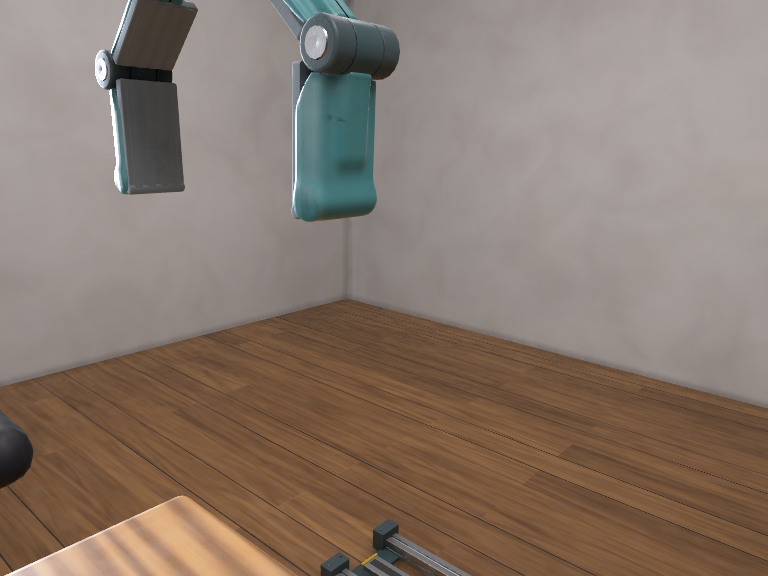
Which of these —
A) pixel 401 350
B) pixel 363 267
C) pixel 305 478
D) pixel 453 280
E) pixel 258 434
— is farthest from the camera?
pixel 363 267

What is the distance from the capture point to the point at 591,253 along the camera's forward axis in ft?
10.220

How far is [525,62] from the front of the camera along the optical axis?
3.178 m

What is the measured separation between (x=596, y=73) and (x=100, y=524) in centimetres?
278.8

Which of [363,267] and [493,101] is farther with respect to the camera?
[363,267]

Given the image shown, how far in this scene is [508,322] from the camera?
351.2 centimetres

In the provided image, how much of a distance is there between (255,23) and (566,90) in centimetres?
174.2

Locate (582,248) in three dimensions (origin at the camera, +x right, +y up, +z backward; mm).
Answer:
(1020, 203, -3143)

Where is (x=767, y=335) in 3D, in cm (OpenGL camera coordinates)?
(166.3, -20.6, -265.2)

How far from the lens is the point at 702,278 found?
278.7cm

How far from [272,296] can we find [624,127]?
2.231 m

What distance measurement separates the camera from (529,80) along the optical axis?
3.180m

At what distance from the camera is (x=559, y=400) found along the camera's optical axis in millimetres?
2738

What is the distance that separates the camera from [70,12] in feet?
8.886

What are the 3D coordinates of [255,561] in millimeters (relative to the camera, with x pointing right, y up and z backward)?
(-134, -286, -639)

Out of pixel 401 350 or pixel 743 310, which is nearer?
pixel 743 310

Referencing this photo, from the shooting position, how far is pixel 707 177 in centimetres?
270.4

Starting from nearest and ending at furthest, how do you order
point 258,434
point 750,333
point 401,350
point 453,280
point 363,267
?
point 258,434, point 750,333, point 401,350, point 453,280, point 363,267

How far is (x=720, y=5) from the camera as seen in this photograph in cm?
256.2

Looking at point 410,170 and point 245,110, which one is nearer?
point 245,110

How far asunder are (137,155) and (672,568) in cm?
187.5

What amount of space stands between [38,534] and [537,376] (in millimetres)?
2167

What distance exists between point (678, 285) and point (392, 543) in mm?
1928
